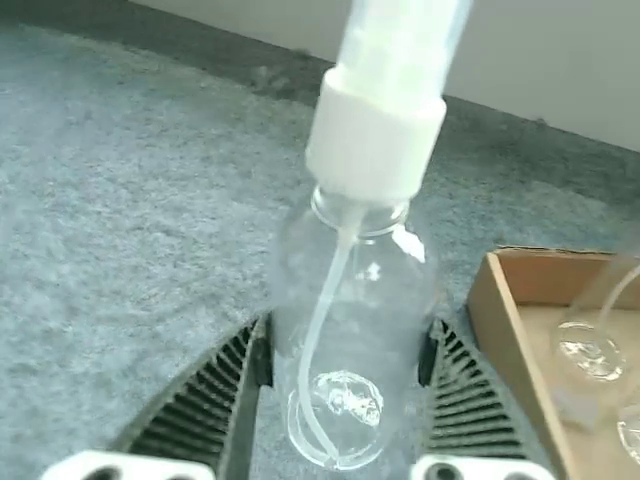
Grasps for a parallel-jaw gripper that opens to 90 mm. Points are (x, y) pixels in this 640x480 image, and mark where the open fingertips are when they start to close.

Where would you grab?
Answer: [[237, 82], [309, 89]]

